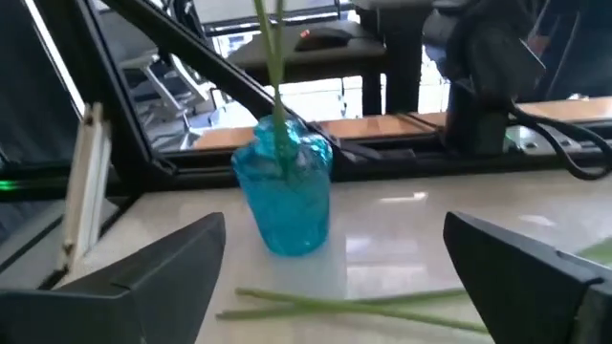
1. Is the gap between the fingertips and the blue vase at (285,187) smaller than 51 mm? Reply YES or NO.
NO
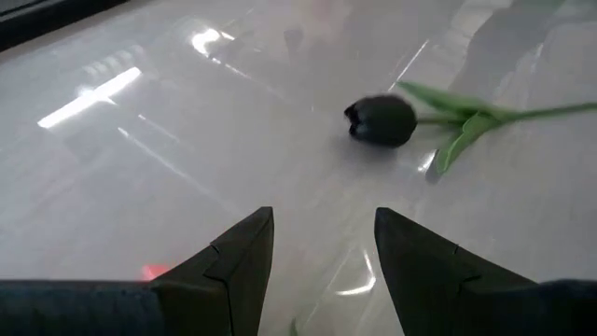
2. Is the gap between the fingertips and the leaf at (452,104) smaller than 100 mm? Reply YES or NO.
NO
